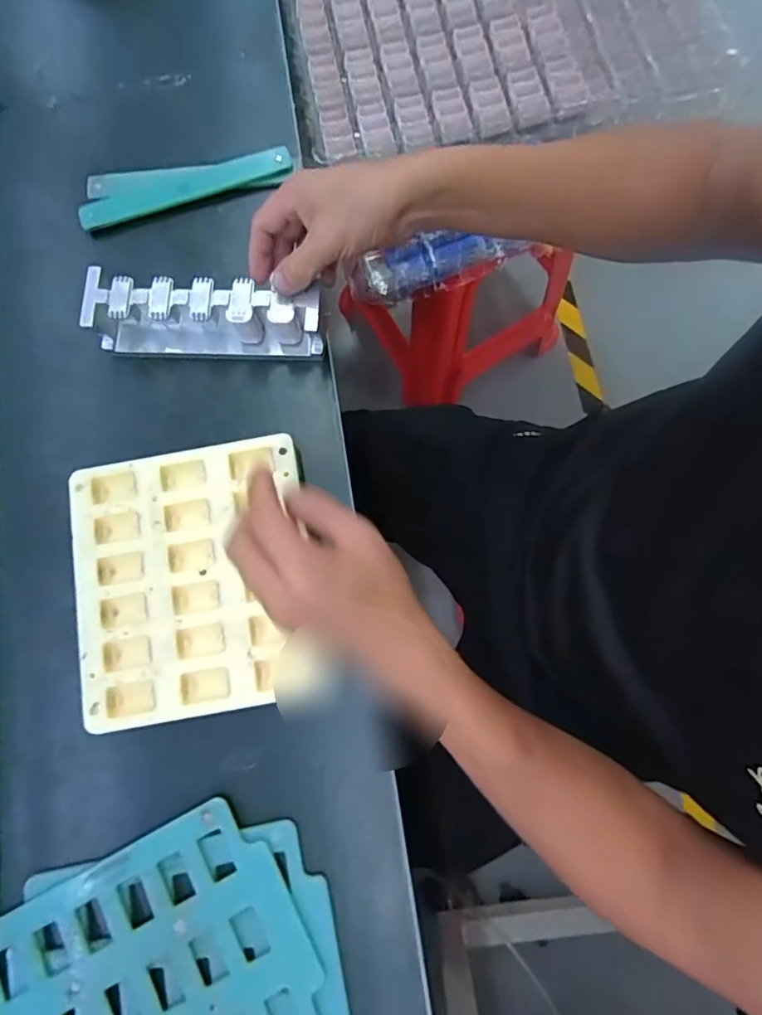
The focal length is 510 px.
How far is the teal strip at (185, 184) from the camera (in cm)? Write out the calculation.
Edges: (77, 212), (292, 157)
True size ≈ 20.2 cm
Apparent size = sqrt((292 - 77)^2 + (212 - 157)^2) = 222 px
Distance = focal length * true size / apparent size = 510 * 20.2 / 222 = 46.4 cm
